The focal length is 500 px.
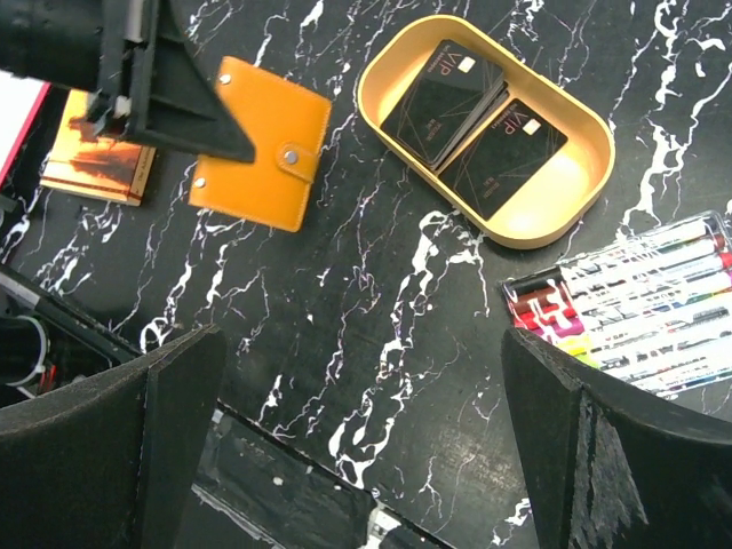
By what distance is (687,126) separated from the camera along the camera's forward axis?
333mm

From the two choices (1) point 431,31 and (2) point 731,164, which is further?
(1) point 431,31

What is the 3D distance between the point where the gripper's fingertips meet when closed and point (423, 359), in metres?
0.227

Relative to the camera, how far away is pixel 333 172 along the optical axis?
420mm

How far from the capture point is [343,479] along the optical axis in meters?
0.373

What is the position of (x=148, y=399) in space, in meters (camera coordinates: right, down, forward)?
(-0.044, 0.026, 0.102)

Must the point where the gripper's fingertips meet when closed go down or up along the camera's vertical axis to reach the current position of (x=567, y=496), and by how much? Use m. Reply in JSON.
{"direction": "down", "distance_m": 0.025}

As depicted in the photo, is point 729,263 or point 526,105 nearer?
point 729,263

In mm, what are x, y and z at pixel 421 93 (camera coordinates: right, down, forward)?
(42, -136, 371)

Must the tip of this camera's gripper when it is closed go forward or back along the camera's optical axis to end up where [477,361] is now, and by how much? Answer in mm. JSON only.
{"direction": "forward", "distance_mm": 205}

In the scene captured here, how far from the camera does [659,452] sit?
0.063m

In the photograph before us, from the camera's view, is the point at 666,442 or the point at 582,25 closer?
the point at 666,442

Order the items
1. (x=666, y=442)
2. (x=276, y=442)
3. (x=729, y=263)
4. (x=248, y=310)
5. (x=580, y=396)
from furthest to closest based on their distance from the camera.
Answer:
(x=248, y=310), (x=276, y=442), (x=729, y=263), (x=580, y=396), (x=666, y=442)

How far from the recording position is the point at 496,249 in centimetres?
36.3

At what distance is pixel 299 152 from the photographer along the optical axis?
1.208 feet

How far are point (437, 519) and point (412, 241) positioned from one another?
203 mm

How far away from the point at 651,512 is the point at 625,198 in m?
0.320

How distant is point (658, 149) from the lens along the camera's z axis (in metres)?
0.337

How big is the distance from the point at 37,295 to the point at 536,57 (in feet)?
1.693

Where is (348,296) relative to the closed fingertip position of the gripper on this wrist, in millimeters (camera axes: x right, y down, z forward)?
(-12, -1, 246)

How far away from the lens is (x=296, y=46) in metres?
0.455

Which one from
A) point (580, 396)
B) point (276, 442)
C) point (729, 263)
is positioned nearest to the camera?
point (580, 396)

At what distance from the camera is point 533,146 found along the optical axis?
0.360m

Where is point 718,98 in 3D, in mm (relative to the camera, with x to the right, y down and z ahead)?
(243, -121, 330)

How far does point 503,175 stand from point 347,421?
0.720 feet

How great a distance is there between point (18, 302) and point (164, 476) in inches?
20.14

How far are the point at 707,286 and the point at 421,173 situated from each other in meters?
0.201
